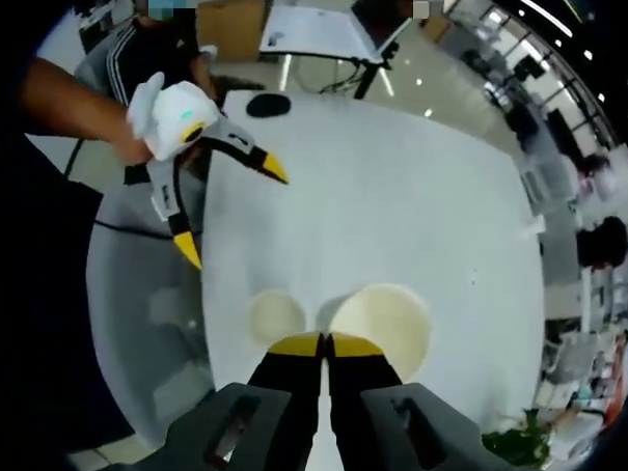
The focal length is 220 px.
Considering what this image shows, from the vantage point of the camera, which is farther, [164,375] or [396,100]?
[396,100]

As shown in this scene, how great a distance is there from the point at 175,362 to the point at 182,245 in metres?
0.246

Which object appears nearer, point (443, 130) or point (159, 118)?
point (159, 118)

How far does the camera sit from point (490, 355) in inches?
15.67

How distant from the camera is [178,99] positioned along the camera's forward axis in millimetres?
131

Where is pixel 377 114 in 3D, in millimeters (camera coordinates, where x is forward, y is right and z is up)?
(503, 165, 322)

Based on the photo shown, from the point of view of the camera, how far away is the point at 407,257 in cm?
41.1

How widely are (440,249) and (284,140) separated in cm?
41.4

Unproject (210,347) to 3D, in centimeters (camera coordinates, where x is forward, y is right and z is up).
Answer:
(30.0, -17.3, -18.3)

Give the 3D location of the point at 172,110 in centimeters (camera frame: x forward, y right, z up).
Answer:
(13.0, -11.6, 10.1)

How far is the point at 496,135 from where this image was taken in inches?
88.00

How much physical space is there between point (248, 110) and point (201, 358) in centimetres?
51.2

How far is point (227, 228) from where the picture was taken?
14.02 inches

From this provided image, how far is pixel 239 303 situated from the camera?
330 mm

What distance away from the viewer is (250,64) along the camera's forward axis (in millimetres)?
1349

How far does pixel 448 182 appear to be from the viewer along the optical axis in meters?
0.498

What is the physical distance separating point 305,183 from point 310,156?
6.5cm

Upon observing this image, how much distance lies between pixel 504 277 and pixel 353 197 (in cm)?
54.4

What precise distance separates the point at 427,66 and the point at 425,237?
3.489 meters

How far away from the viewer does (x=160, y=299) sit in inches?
11.23

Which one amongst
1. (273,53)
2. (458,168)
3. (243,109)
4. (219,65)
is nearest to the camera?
(273,53)

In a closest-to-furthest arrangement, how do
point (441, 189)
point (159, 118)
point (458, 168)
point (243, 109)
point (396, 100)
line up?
point (159, 118), point (243, 109), point (441, 189), point (458, 168), point (396, 100)

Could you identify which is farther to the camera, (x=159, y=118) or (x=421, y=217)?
(x=421, y=217)
